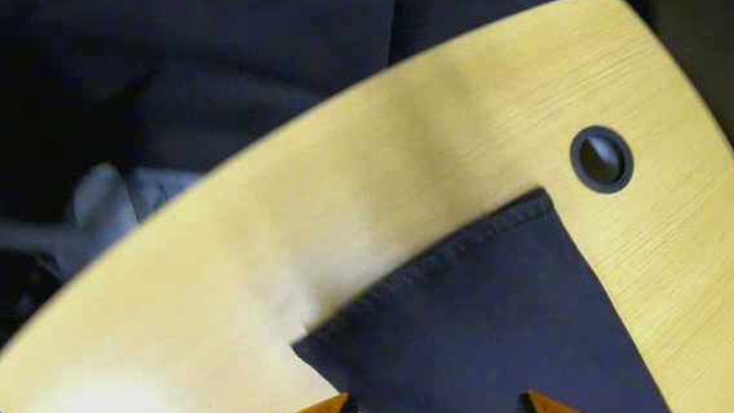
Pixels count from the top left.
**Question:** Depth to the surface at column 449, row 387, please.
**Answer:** 26.5 centimeters

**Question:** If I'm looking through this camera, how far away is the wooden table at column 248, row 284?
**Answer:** 28.3 centimeters

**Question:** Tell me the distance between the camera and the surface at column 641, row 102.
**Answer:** 30.1 centimeters

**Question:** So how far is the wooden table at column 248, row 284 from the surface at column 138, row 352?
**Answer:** 12.1 centimeters

